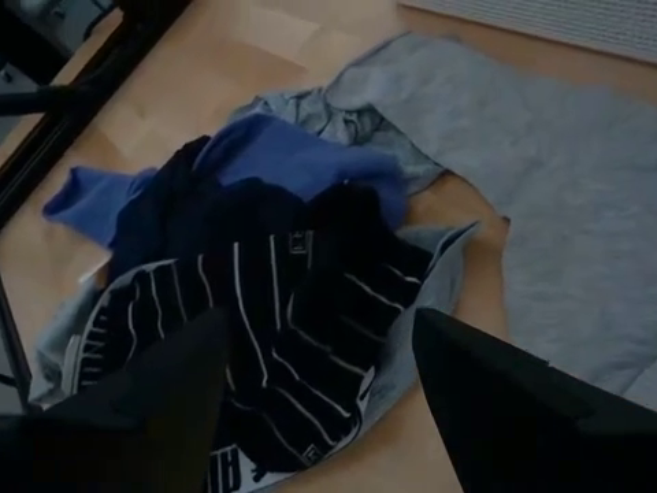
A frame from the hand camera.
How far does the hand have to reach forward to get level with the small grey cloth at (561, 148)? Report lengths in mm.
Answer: 156
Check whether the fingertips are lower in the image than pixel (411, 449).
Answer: no
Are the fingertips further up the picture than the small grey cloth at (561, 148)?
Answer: no
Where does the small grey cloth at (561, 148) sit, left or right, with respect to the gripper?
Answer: right
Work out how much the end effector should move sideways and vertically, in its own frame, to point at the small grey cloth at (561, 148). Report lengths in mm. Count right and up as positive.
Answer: 150, 21
